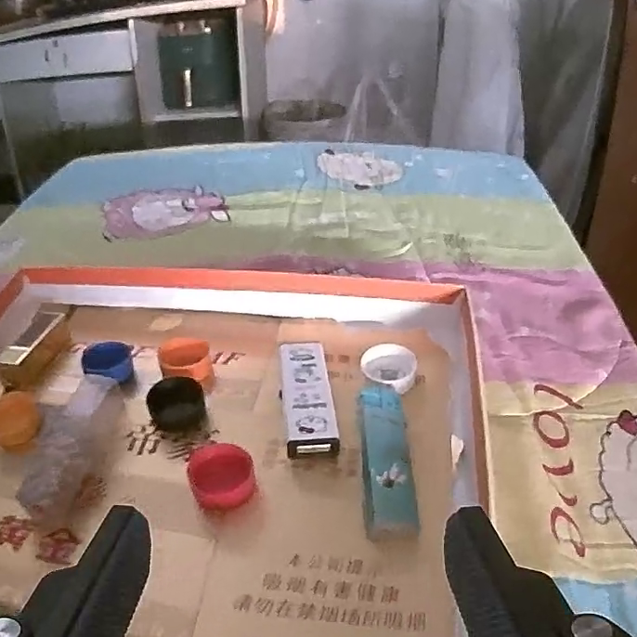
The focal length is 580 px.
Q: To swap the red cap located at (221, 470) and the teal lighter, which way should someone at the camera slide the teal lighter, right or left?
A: left
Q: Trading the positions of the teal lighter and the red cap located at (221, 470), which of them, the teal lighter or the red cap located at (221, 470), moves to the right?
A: the red cap
